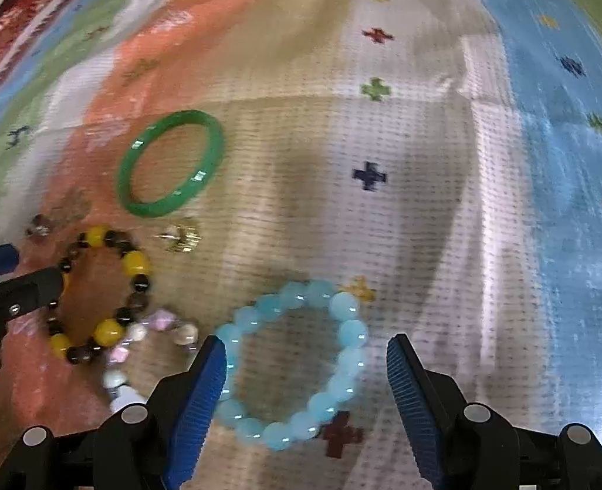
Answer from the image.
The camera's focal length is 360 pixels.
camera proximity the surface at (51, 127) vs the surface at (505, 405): surface at (505, 405)
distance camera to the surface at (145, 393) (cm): 14.6
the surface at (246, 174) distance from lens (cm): 18.3
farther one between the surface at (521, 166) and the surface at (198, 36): surface at (198, 36)
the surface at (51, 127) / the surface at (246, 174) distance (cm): 21.9
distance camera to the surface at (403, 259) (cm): 15.0
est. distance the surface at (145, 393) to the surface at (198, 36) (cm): 26.7
